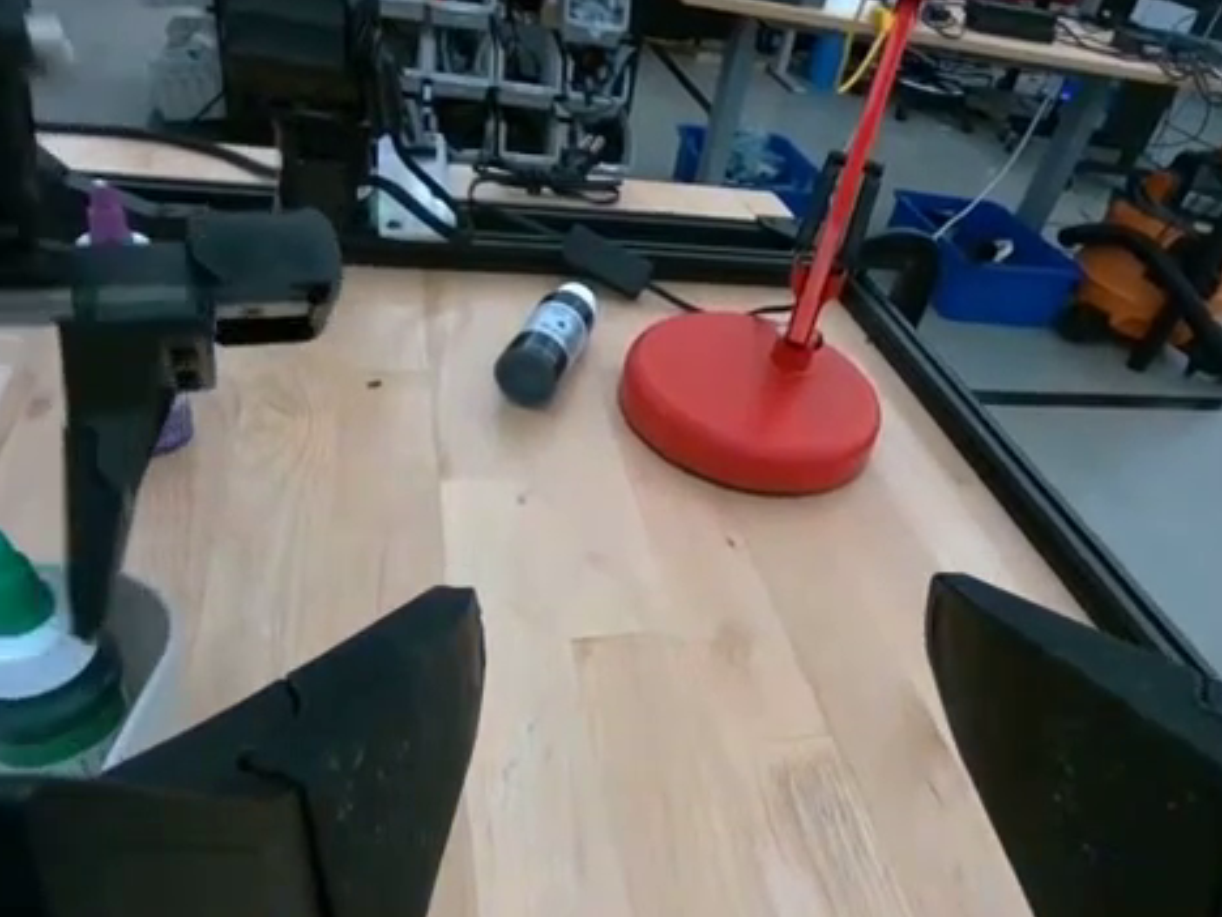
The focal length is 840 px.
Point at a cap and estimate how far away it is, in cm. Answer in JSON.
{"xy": [11, 591], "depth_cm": 18.0}
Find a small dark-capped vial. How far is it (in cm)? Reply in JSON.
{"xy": [552, 340], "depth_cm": 44.6}
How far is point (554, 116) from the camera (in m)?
2.053
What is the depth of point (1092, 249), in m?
2.648
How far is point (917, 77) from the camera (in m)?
4.428
